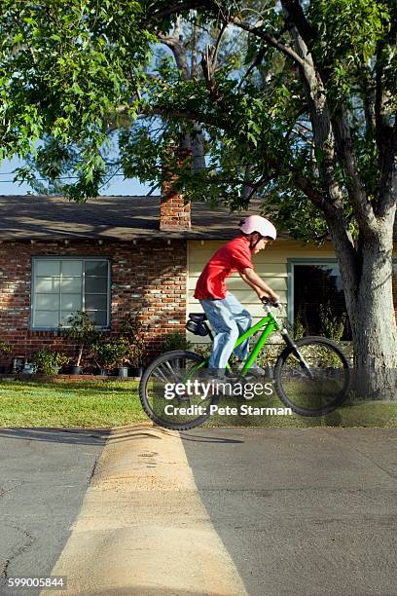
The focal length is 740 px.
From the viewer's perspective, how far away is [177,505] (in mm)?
5211

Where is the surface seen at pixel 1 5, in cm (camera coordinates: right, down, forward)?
(-261, -387, 980)

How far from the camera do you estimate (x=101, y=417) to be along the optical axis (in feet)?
32.1

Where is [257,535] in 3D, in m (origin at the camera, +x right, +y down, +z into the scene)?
(0.36, 1.45, 4.52)

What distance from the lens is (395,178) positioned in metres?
11.2

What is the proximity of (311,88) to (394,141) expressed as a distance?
1530 millimetres

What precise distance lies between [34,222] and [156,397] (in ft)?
38.3

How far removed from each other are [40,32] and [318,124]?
4391 mm

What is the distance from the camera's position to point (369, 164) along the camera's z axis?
12438mm

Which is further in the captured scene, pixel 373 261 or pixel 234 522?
pixel 373 261

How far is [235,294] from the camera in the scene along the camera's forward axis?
56.1 feet

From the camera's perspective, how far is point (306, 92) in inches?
457

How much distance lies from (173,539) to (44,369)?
12.2 meters

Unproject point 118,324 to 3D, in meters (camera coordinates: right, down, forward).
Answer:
(-1.81, 0.60, 16.75)

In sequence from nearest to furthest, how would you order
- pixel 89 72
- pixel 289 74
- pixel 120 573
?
pixel 120 573, pixel 89 72, pixel 289 74

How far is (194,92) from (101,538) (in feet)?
28.6

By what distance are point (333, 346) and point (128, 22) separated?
19.7 feet

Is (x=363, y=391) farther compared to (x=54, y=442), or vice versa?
(x=363, y=391)

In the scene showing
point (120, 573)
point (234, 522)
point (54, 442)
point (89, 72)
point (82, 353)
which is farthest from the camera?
point (82, 353)

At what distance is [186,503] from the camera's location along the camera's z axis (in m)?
5.26

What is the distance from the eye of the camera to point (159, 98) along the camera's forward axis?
11.6 meters

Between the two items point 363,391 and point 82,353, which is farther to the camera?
point 82,353

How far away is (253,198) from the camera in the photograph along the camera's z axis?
22016 mm
